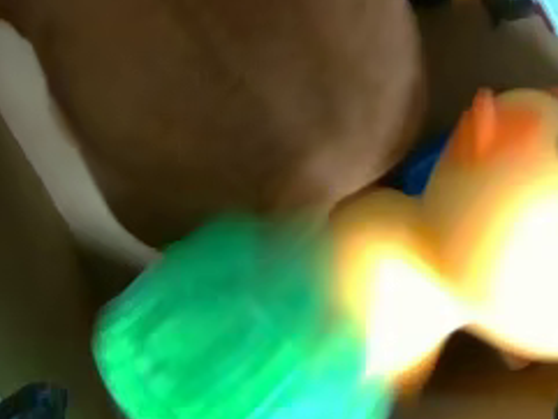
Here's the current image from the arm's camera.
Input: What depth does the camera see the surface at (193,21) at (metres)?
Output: The surface at (193,21) has a depth from the camera of 0.123m.
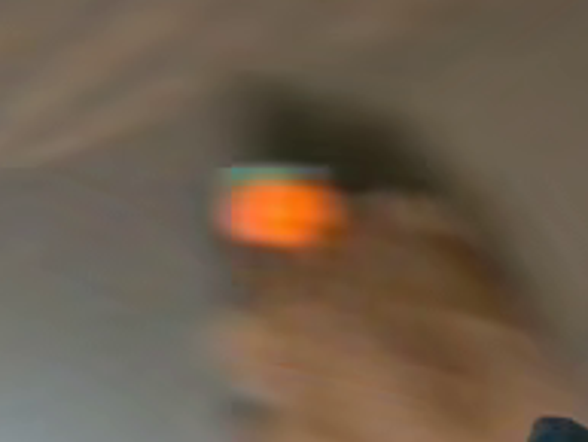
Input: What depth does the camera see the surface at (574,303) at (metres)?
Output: The surface at (574,303) has a depth from the camera of 0.342m.
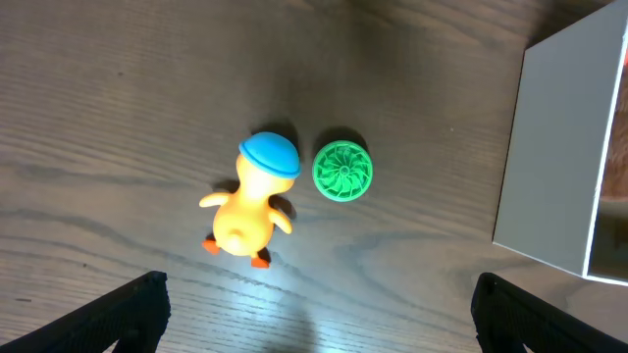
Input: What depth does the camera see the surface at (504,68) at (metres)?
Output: The surface at (504,68) has a depth from the camera of 0.299m.
